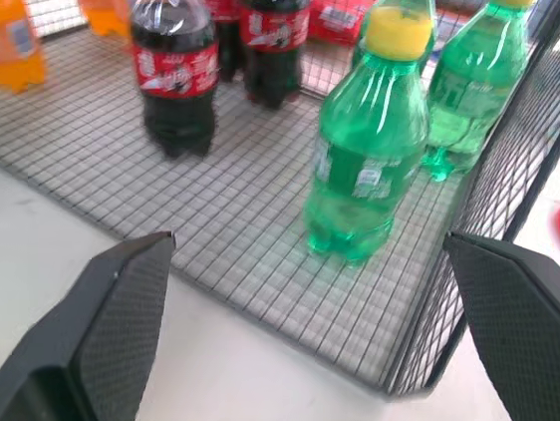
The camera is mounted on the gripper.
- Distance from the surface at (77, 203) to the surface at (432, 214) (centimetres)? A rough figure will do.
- 29 cm.
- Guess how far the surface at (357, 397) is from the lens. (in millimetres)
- 229 mm.
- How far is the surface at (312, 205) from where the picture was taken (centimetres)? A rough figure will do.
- 27 cm.
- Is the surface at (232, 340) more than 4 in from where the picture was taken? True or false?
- True.
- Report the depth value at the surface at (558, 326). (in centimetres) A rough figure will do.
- 6 cm.
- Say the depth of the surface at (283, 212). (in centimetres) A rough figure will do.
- 32 cm.
